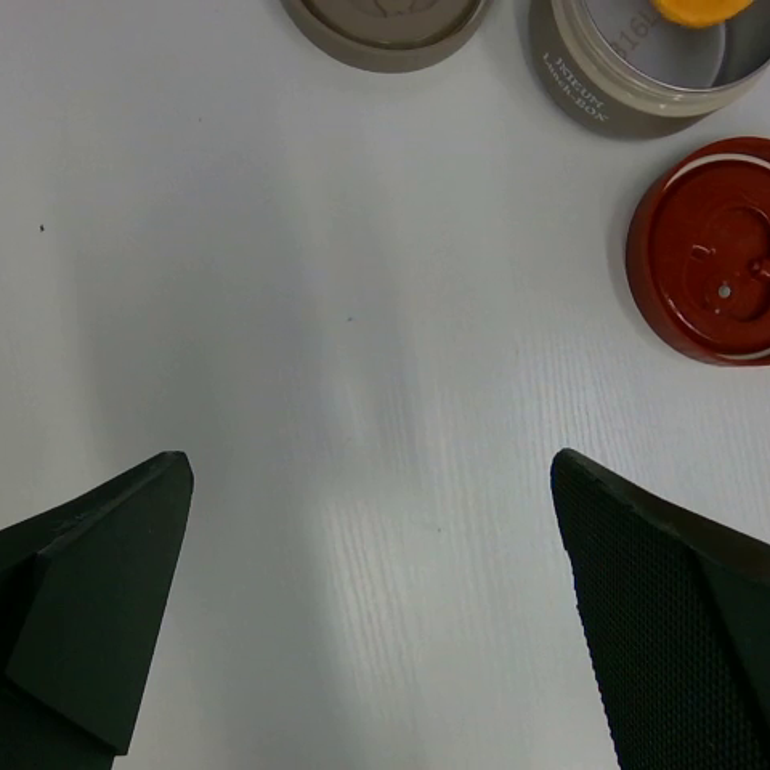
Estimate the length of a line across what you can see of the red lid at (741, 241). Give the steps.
Real size ≈ 11.6 cm
Opposite edges: (741, 138), (741, 364)
Size in the image = 364 - 138 = 226 px
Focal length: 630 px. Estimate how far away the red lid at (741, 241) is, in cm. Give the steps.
Distance = focal length · real size / size in the image = 630 · 11.6 / 226 = 32.3 cm
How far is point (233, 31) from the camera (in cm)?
30.7
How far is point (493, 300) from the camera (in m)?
0.317
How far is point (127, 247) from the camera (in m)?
0.300
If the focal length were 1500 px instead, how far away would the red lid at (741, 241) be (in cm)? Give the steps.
Distance = focal length · real size / size in the image = 1500 · 11.6 / 226 = 77.0 cm
